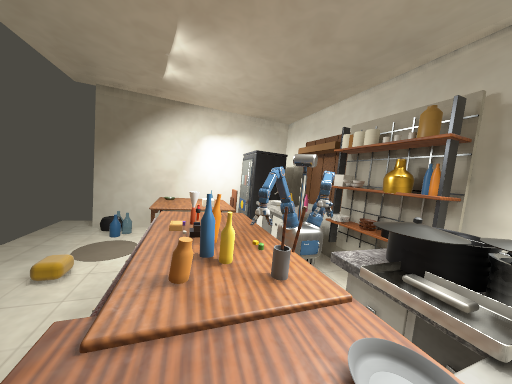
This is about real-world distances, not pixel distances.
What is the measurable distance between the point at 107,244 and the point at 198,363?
12.395 feet

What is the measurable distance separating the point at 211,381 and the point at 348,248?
315.8cm

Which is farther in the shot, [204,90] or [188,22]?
[204,90]

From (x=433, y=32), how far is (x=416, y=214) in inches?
75.34

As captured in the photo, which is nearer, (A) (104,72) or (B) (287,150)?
(A) (104,72)

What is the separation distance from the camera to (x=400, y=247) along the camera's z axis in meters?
1.242

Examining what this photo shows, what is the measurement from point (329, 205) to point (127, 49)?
3.401 m

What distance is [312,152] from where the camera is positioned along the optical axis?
391.4 cm

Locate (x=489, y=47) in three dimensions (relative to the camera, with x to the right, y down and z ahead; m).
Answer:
(2.307, -1.428, 1.868)

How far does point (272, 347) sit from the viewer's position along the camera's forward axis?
604 mm

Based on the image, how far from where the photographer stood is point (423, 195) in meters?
1.905

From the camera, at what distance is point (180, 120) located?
4534 millimetres

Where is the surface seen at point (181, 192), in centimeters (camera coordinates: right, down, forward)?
(-185.6, 1.2, 471.2)

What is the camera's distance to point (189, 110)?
4578 mm

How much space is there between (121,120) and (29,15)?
6.655 ft

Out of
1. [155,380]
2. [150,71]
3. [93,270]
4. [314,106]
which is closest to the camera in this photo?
[155,380]

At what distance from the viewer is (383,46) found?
215.8cm

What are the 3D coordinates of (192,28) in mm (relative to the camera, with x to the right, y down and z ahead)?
(-724, -1863, 2155)

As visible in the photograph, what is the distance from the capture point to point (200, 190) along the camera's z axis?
191.50 inches

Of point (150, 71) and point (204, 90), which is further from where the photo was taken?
point (204, 90)

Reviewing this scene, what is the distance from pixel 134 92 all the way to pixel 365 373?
5418mm

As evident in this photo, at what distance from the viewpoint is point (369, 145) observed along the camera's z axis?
2503mm

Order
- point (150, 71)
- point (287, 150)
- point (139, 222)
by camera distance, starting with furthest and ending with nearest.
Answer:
point (287, 150), point (139, 222), point (150, 71)
